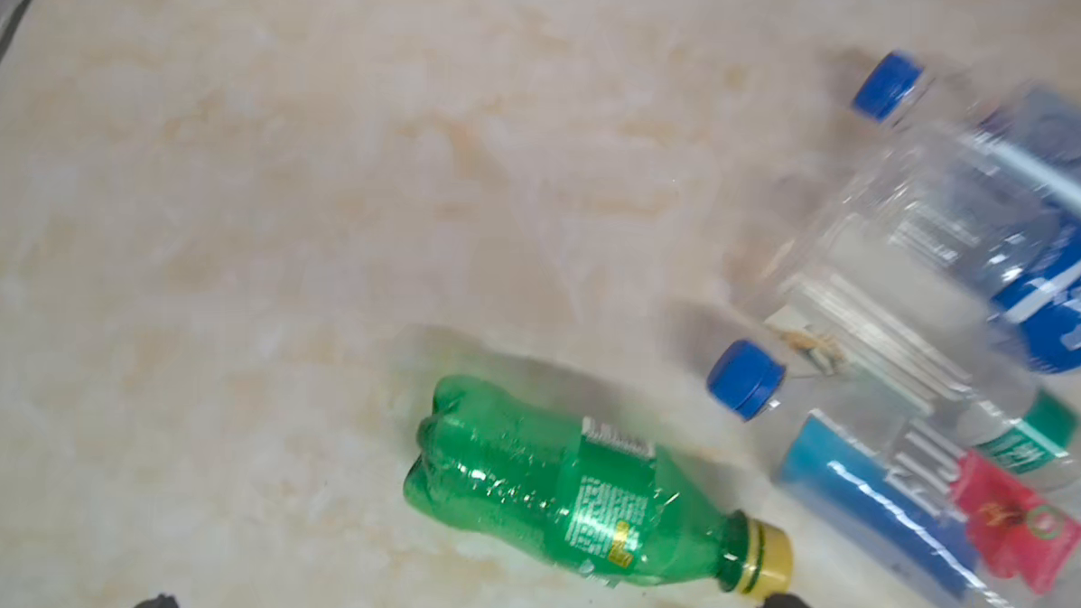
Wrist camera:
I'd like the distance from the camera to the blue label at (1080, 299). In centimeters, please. 26.6 centimeters
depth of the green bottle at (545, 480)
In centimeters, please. 24.7 centimeters
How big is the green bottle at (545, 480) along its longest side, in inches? 6.3 inches
